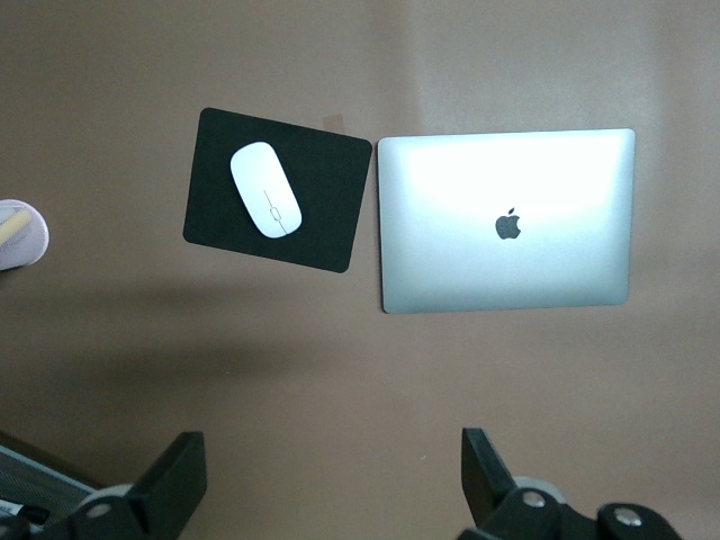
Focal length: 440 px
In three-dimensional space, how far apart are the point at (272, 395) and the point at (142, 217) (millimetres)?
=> The distance is about 275 mm.
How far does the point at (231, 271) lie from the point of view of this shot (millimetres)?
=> It's 539 mm away.
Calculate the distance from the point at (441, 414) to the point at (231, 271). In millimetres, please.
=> It comes to 325 mm.
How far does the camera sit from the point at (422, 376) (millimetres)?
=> It's 559 mm away.
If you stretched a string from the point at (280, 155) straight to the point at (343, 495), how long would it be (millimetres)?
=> That's roughly 450 mm.
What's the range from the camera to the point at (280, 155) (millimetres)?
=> The depth is 516 mm.
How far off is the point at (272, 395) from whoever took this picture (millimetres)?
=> Depth: 564 mm.
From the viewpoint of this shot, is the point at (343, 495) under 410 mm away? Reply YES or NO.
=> NO.
